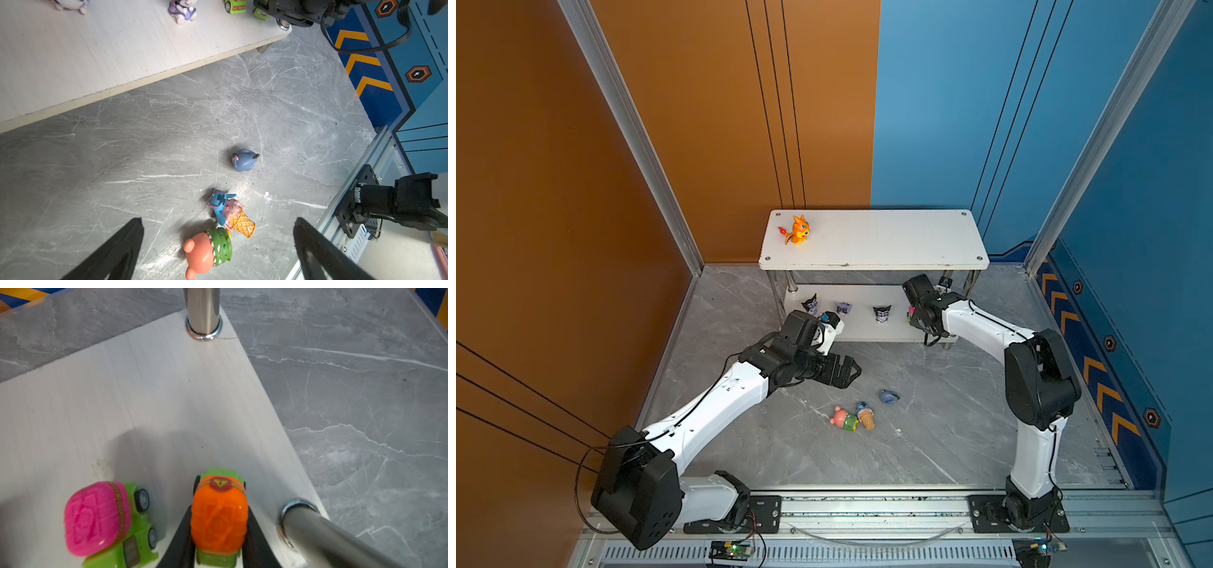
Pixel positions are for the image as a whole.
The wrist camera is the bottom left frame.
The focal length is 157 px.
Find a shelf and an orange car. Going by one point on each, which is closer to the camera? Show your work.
Shelf: pixel (145, 397), depth ≈ 11.9 cm
Orange car: pixel (219, 530), depth ≈ 6.6 cm
Compare the depths: 6.6 < 11.9
Answer: orange car
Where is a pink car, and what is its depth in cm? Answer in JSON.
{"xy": [97, 518], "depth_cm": 7.3}
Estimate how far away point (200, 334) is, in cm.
12.7
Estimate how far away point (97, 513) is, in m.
0.07
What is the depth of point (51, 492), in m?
0.11
